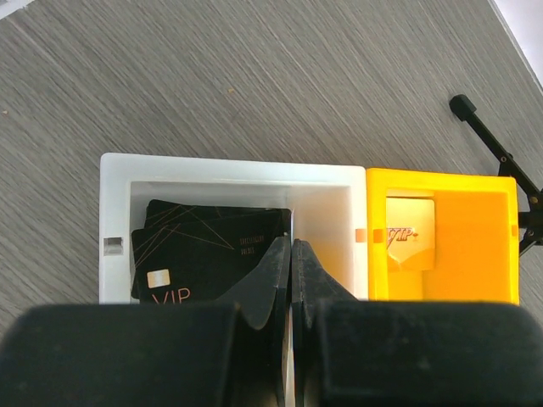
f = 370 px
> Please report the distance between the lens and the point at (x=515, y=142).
I'd estimate 34.7 centimetres.
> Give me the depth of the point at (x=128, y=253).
About 14.3 centimetres from the camera.
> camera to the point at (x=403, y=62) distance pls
Roughly 29.9 centimetres.
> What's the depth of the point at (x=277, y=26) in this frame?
Estimated at 25.8 centimetres.
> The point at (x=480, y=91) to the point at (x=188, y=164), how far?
Best guess: 30.6 centimetres.
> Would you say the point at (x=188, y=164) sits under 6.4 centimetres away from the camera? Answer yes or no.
no
